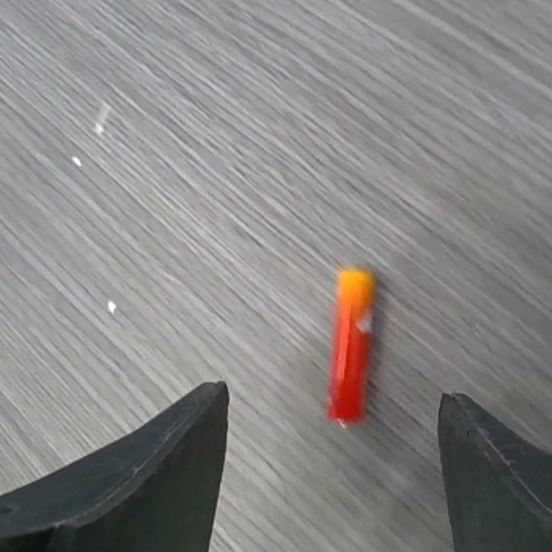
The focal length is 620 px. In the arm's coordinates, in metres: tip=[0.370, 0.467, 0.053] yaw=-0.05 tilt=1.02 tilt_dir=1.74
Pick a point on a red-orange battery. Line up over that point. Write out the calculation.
Red-orange battery: pixel (349, 348)
Going straight down, the gripper lands at: (359, 401)
Error right in the image ≈ -0.002 m
Error up in the image ≈ 0.015 m
Image right, in the arm's axes = (cos(yaw), sin(yaw)) = (cos(-0.05), sin(-0.05)) = (0.999, -0.050)
Image up, in the arm's axes = (-sin(yaw), cos(yaw)) = (0.050, 0.999)
Move = error right × image right + error up × image up = -0.002 × (0.999, -0.050) + 0.015 × (0.050, 0.999) = (-0.001, 0.015) m
Target = tip + move = (0.370, 0.467) + (-0.001, 0.015) = (0.369, 0.482) m
Length of the move = √((-0.001)² + 0.015²) = 0.015 m
Already lined up (within 0.02 m)? 0.015 < 0.02, so yes
